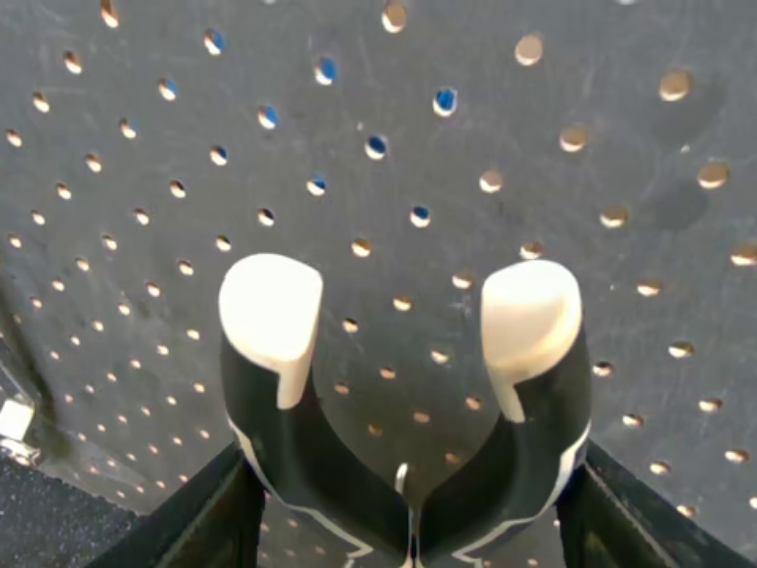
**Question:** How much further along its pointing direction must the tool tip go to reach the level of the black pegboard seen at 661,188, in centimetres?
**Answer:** roughly 3.0 centimetres

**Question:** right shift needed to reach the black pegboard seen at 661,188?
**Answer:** yes

